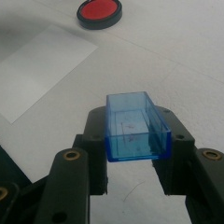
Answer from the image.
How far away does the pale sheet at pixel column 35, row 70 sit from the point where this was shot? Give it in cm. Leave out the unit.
26.9
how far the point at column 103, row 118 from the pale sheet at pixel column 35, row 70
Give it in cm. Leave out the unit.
20.6
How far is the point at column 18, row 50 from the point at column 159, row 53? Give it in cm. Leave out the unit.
20.4
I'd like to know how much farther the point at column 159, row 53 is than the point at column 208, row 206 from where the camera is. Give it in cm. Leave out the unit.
19.1
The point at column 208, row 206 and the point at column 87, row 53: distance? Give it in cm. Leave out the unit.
24.4
